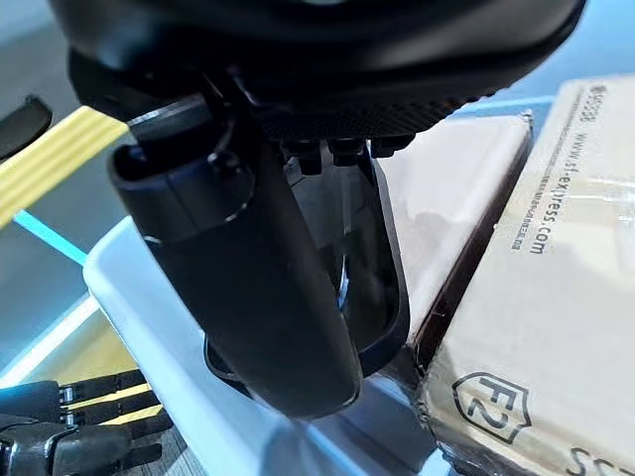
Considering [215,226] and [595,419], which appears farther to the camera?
[595,419]

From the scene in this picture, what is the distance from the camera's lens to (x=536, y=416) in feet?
0.36

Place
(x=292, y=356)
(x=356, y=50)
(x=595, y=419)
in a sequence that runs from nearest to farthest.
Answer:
(x=356, y=50)
(x=292, y=356)
(x=595, y=419)

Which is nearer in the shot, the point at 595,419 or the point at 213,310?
the point at 213,310

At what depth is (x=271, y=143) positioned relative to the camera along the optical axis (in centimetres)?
6.1

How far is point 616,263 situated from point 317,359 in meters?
0.14

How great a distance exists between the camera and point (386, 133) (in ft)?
0.20

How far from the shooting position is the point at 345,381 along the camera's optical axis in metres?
0.08

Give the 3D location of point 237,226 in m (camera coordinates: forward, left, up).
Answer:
(0.052, 0.014, 0.004)

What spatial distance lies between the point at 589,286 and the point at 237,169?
157 mm

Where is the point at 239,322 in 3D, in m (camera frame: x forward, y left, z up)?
(0.063, 0.016, -0.016)

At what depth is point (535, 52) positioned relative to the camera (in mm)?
42

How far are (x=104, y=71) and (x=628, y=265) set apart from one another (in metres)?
0.19

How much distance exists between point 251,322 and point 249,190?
0.03 metres

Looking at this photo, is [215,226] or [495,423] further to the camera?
[495,423]

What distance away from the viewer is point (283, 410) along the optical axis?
8.7 centimetres

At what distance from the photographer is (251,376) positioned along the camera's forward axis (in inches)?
2.94

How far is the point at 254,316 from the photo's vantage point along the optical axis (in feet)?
0.21

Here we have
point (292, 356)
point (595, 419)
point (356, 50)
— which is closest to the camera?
point (356, 50)

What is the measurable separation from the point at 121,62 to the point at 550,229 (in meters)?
0.19

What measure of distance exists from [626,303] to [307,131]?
14.6cm

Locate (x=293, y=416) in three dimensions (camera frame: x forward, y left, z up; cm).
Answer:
(9.1, 0.7, -5.1)

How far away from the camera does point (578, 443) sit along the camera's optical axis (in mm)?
98
